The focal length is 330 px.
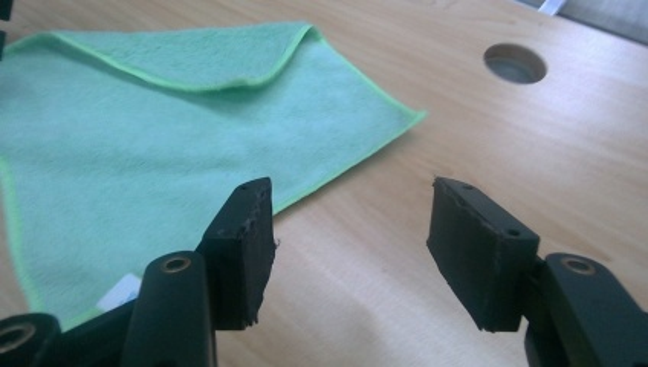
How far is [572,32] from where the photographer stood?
29.3cm

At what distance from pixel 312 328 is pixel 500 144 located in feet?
0.57

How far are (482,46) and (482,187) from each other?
0.472 ft

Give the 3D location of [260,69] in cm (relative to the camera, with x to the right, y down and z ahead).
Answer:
(-5.0, -9.1, 26.6)

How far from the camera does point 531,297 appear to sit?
69 millimetres

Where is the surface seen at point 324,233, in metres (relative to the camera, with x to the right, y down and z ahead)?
(0.001, 0.029, 0.195)

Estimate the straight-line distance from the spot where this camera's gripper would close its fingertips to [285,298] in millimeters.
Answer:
88

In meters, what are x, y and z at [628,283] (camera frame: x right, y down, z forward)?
(0.167, 0.055, 0.180)

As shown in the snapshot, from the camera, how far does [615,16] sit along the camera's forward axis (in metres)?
0.32

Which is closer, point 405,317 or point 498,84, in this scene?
point 405,317

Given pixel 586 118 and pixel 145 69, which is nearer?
pixel 586 118

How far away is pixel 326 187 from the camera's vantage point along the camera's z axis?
21.1 cm

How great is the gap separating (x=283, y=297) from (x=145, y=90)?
0.19m

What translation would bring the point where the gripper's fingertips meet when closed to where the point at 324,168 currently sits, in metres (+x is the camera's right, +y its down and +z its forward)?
(-0.008, -0.016, 0.106)

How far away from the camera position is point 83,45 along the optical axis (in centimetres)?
27.8

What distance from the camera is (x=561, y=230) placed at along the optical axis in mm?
197

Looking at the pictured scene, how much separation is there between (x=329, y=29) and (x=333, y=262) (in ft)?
0.69

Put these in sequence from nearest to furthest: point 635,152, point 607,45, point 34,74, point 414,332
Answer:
point 414,332, point 635,152, point 34,74, point 607,45

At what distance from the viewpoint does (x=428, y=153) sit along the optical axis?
22.5cm

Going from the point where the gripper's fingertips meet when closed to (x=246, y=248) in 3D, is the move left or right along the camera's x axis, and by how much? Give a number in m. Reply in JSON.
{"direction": "left", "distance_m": 0.026}

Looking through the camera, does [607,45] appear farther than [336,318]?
Yes

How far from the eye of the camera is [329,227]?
19.7cm

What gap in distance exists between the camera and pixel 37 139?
0.748 ft

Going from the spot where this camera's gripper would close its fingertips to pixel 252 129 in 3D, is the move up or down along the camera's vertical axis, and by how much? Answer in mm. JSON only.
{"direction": "up", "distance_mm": 45}

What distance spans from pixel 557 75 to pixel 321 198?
0.721 feet

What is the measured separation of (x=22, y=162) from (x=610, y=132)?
405 mm

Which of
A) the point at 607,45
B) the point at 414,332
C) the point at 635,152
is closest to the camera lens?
the point at 414,332
